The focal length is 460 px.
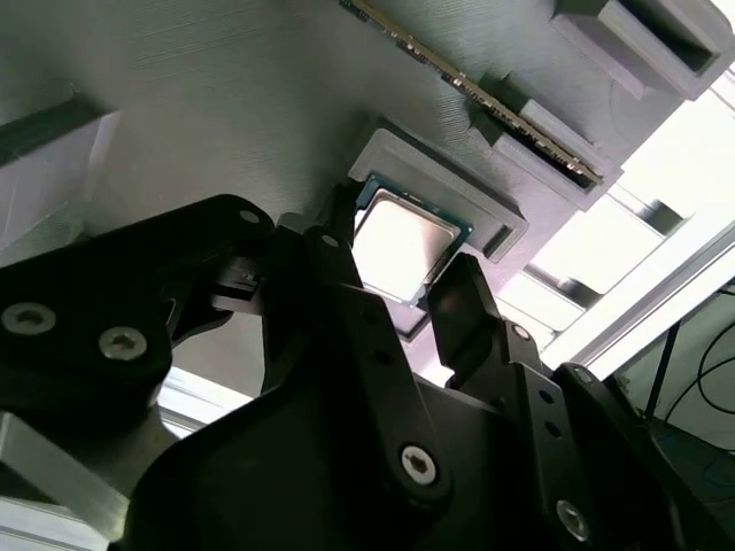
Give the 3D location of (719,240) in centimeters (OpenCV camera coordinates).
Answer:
(13.2, -1.2, 16.8)

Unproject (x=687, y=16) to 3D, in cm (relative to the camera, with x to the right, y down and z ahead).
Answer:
(7.3, -5.9, 10.3)

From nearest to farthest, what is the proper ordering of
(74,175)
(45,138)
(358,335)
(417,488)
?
(417,488) → (358,335) → (45,138) → (74,175)

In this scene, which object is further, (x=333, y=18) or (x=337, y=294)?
(x=333, y=18)

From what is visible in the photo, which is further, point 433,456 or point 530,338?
point 530,338

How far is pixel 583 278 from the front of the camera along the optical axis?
178 mm

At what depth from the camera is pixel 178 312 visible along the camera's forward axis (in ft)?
0.32

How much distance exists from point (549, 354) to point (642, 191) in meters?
0.08

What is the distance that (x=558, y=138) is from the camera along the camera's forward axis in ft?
0.38

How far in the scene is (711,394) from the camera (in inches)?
48.81

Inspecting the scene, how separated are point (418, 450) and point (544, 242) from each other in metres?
0.12

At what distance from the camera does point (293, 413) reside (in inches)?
2.79

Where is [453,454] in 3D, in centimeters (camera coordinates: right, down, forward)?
(1.4, 3.0, 7.4)

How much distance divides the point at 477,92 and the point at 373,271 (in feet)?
0.21

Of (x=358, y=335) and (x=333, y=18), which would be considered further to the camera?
(x=333, y=18)

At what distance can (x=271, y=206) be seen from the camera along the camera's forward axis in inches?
6.02

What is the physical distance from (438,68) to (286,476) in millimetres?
103

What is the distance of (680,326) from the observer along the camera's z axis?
1101 millimetres

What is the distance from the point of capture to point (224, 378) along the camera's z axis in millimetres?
199

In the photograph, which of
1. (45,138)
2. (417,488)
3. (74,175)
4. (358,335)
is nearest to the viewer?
(417,488)

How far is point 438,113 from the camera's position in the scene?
136mm

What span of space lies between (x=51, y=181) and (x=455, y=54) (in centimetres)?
11.7

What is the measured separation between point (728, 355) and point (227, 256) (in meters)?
1.45
